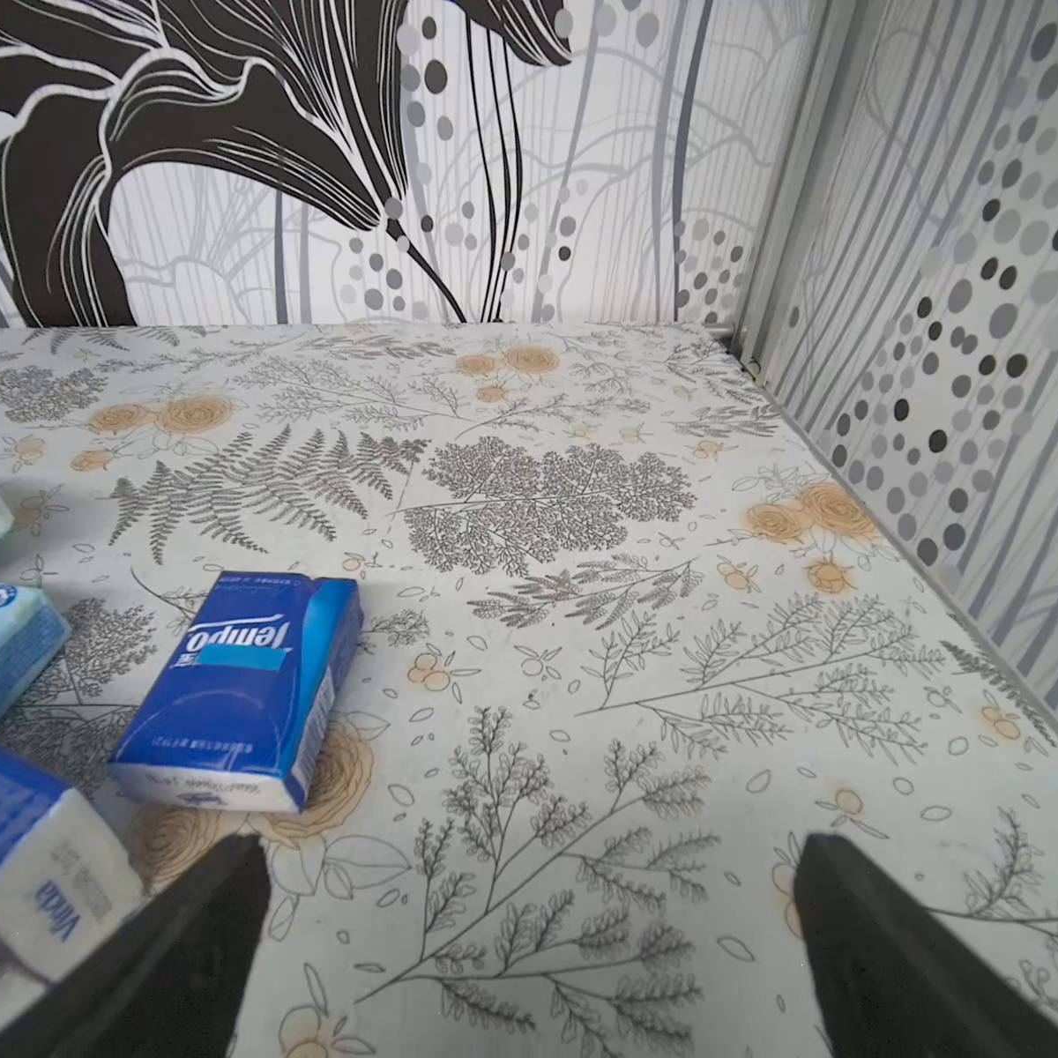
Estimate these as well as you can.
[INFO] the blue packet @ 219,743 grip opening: 5.4 centimetres
